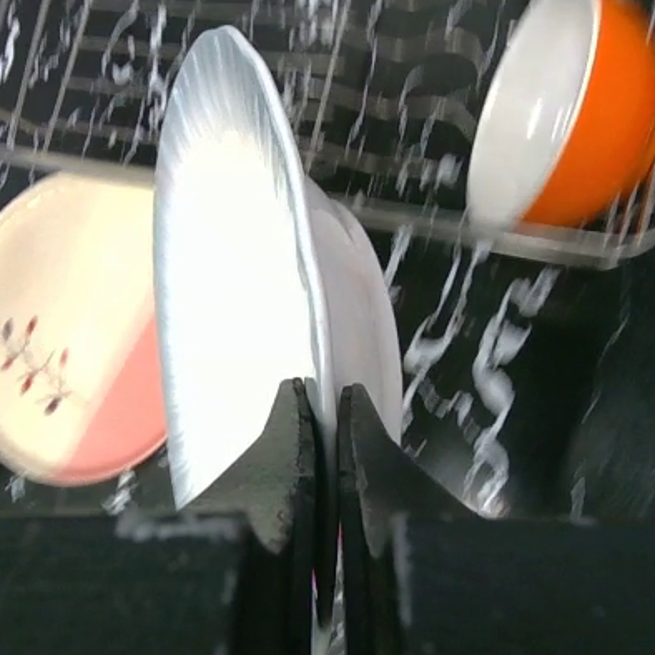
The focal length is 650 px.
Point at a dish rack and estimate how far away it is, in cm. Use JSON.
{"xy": [381, 12], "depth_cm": 41.4}
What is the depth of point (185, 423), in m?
0.269
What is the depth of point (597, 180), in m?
0.261
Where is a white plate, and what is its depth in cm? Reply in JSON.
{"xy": [52, 329], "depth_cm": 44.5}
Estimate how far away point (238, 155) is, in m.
0.211
